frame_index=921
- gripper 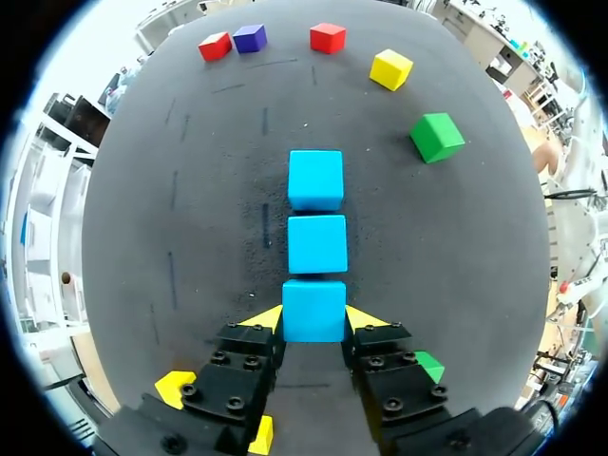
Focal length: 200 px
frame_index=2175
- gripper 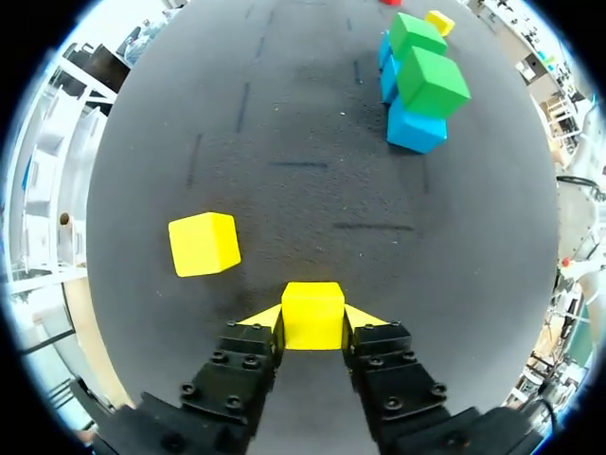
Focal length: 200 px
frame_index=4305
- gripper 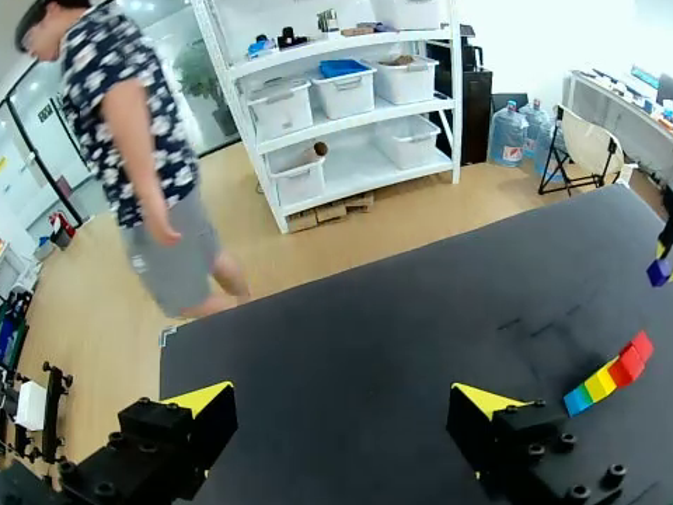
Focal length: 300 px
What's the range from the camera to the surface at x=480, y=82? 1405 millimetres.
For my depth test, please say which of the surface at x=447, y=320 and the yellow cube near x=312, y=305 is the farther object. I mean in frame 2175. The surface at x=447, y=320.
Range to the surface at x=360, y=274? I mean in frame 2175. 118 millimetres.
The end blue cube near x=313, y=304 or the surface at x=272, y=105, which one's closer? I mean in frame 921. The end blue cube near x=313, y=304.
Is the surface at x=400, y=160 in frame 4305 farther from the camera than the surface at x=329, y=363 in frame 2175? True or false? True.
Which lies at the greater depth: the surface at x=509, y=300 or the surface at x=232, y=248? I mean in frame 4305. The surface at x=232, y=248.
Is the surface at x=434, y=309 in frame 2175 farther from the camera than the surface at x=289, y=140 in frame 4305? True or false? False.
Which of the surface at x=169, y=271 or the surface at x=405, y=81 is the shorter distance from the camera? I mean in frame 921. The surface at x=169, y=271.
